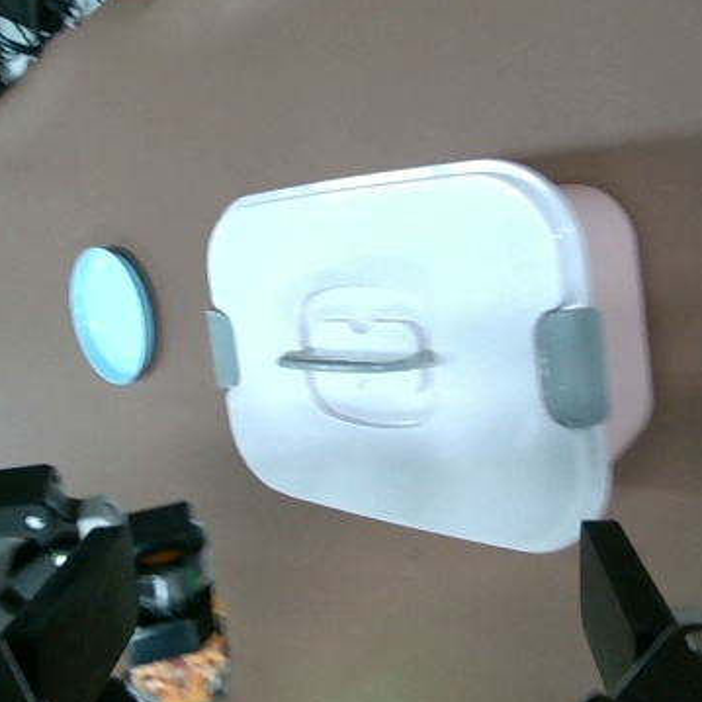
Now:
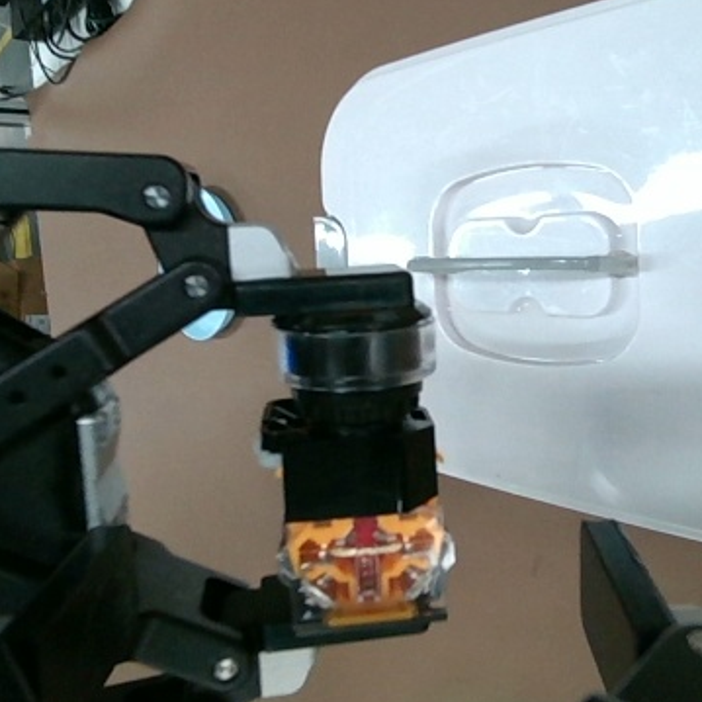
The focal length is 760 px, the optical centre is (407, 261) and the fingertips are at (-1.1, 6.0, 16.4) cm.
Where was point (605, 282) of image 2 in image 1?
[416, 372]
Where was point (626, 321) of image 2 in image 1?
[431, 398]
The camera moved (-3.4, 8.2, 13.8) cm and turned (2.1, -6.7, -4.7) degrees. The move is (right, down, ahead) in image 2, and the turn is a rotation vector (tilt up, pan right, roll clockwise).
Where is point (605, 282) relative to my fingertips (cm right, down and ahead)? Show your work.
Match in image 1: (416, 372)
Lens distortion: small
Corrected for the turn = (416, 372) rotated by (-2.1, 6.7, 4.7) degrees = (495, 406)
Shift in y = 406 - 282 = 124 px
Pixels from centre = 406 - 261 = 145 px
Depth = (focal length * move down - pixels from centre * move ahead) / shift = (760 * 8.2 - 145 * 13.8) / 124 = (6232 - 2001) / 124 = 4231 / 124 = 34.1 cm
Right of the camera = (x - centre x) * depth / focal length = (605 - 407) * 34.1 / 760 = 8.9 cm
Down from the camera = (y - centre y) * depth / focal length = (282 - 261) * 34.1 / 760 = 0.9 cm
From the fingertips = (right, down, depth) - fingertips = (8.9, 0.9, 34.1) - (-1.1, 6.0, 16.4) = (10.0, -5.1, 17.7) cm
Between the fingers? no
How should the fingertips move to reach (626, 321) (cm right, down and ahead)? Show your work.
Match in image 1: (431, 398)
Lens distortion: small
Corrected for the turn = (431, 398) rotated by (-2.1, 6.7, 4.7) degrees = (508, 434)
Shift in x = 508 - 626 = -118 px
Pixels from centre = 508 - 407 = 101 px
Depth = (focal length * move right - pixels from centre * move ahead) / shift = (760 * (-3.4) - 101 * 13.8) / (-118) = (-2584 - 1393.8) / (-118) = -3977.8 / (-118) = 33.7 cm
Right of the camera = (x - centre x) * depth / focal length = (626 - 407) * 33.7 / 760 = 9.7 cm
Down from the camera = (y - centre y) * depth / focal length = (321 - 261) * 33.7 / 760 = 2.7 cm
From the fingertips = (right, down, depth) - fingertips = (9.7, 2.7, 33.7) - (-1.1, 6.0, 16.4) = (10.8, -3.3, 17.3) cm
Between the fingers? no
